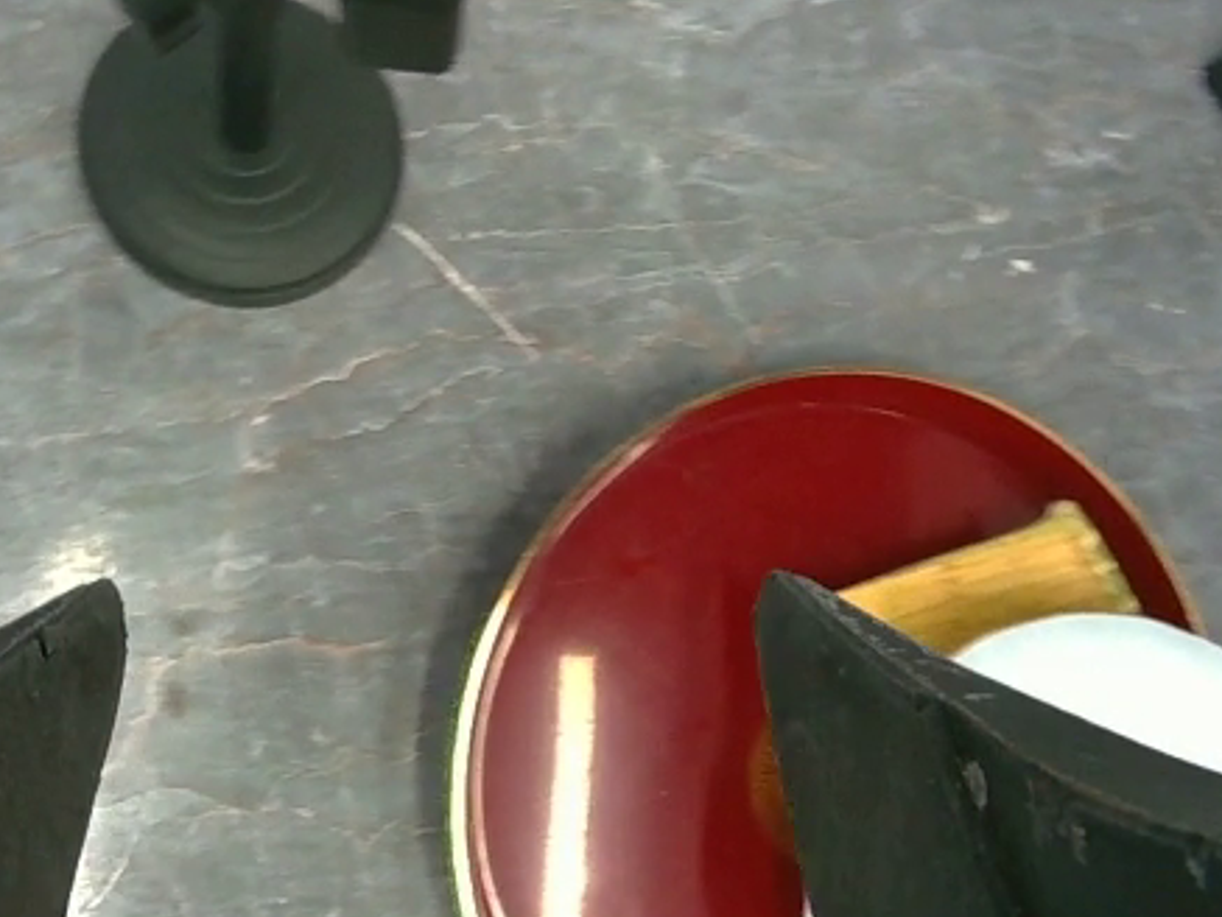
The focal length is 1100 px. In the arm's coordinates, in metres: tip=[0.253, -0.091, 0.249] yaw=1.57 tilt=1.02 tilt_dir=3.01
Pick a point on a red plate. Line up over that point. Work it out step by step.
Red plate: pixel (633, 907)
Where the gripper would land: (315, 609)
Error right in the picture ≈ 0.111 m
Error up in the picture ≈ -0.106 m
Picture right, in the arm's axes = (cos(yaw), sin(yaw)) = (cos(1.57), sin(1.57)) = (0.001, 1.000)
Picture up, in the arm's axes = (-sin(yaw), cos(yaw)) = (-1.000, 0.001)
Move = error right * picture right + error up * picture up = 0.111 * (0.001, 1.000) + (-0.106) * (-1.000, 0.001) = (0.106, 0.111) m
New position = tip + move = (0.253, -0.091) + (0.106, 0.111) = (0.359, 0.020) m
Distance to move = sqrt(0.106^2 + 0.111^2) = 0.153 m
Lined up already (within 0.02 m)? 0.153 >= 0.02, so no
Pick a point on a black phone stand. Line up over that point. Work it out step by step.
Black phone stand: pixel (241, 132)
Where the gripper would land: (315, 609)
Error right in the picture ≈ -0.028 m
Error up in the picture ≈ 0.151 m
Picture right, in the arm's axes = (cos(yaw), sin(yaw)) = (cos(1.57), sin(1.57)) = (0.001, 1.000)
Picture up, in the arm's axes = (-sin(yaw), cos(yaw)) = (-1.000, 0.001)
Move = error right * picture right + error up * picture up = -0.028 * (0.001, 1.000) + 0.151 * (-1.000, 0.001) = (-0.151, -0.028) m
New position = tip + move = (0.253, -0.091) + (-0.151, -0.028) = (0.102, -0.119) m
Distance to move = sqrt((-0.151)^2 + (-0.028)^2) = 0.154 m
Lined up already (within 0.02 m)? 0.154 >= 0.02, so no
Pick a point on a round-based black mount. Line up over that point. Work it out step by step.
Round-based black mount: pixel (247, 230)
Where the gripper would land: (315, 609)
Error right in the picture ≈ -0.026 m
Error up in the picture ≈ 0.126 m
Picture right, in the arm's axes = (cos(yaw), sin(yaw)) = (cos(1.57), sin(1.57)) = (0.001, 1.000)
Picture up, in the arm's axes = (-sin(yaw), cos(yaw)) = (-1.000, 0.001)
Move = error right * picture right + error up * picture up = -0.026 * (0.001, 1.000) + 0.126 * (-1.000, 0.001) = (-0.126, -0.026) m
New position = tip + move = (0.253, -0.091) + (-0.126, -0.026) = (0.127, -0.117) m
Distance to move = sqrt((-0.126)^2 + (-0.026)^2) = 0.129 m
Lined up already (within 0.02 m)? 0.129 >= 0.02, so no
